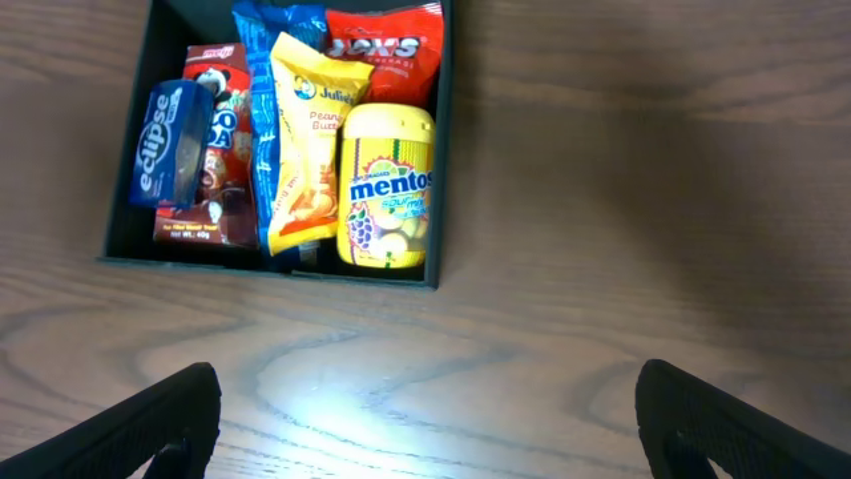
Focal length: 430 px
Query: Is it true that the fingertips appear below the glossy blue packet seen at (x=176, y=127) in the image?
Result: Yes.
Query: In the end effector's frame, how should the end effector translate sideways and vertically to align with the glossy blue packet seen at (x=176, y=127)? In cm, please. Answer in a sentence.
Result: The sideways and vertical offset from the gripper's axis to the glossy blue packet seen at (x=176, y=127) is 14.8 centimetres left and 2.5 centimetres up.
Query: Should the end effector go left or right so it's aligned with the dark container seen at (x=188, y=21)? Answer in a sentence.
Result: The side of the gripper that the dark container is on is the left.
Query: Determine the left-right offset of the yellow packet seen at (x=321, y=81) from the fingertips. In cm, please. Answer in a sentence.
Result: The off-center distance of the yellow packet seen at (x=321, y=81) from the gripper centerline is 5.7 centimetres left.
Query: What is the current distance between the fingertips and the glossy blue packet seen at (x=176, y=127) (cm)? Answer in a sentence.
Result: From the fingertips, the distance to the glossy blue packet seen at (x=176, y=127) comes to 24.0 centimetres.
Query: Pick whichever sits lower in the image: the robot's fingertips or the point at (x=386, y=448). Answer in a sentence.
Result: The point at (x=386, y=448) is lower in the image.
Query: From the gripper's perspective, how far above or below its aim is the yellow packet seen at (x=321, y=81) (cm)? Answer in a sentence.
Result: The gripper's vertical error to the yellow packet seen at (x=321, y=81), expressed in its own frame, is 5.0 centimetres up.
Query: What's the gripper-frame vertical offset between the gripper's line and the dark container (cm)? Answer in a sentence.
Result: The gripper's vertical error to the dark container, expressed in its own frame, is 8.4 centimetres up.
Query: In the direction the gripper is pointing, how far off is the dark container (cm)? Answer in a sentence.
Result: Counting only the direction the gripper points, the dark container is ahead of the jaw tips by 26.7 centimetres.
